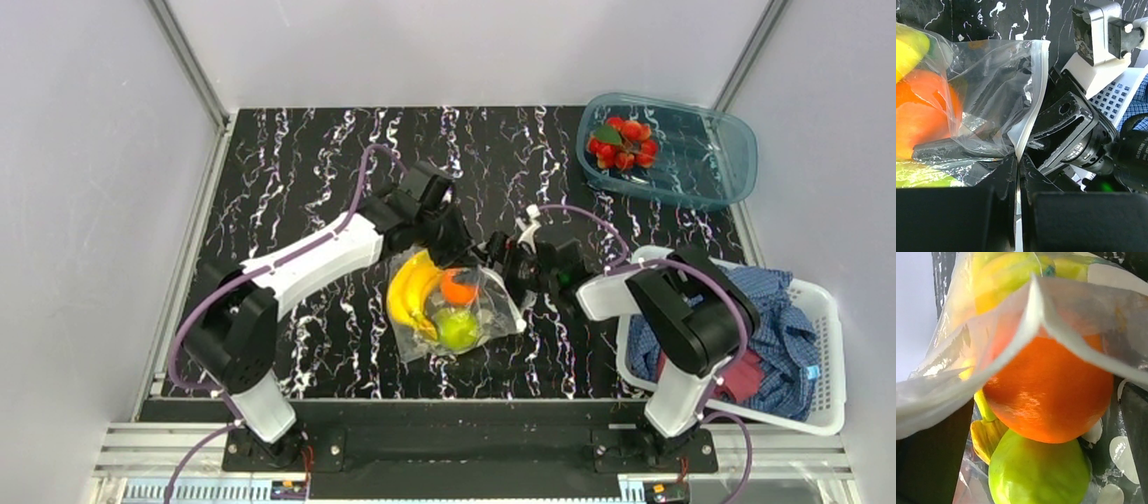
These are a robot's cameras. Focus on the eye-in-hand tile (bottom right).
<question>Give the horizontal offset in the image from the fingertips to the green fruit @ (1038,479).</question>
<answer>Left: 0.2 inches.</answer>
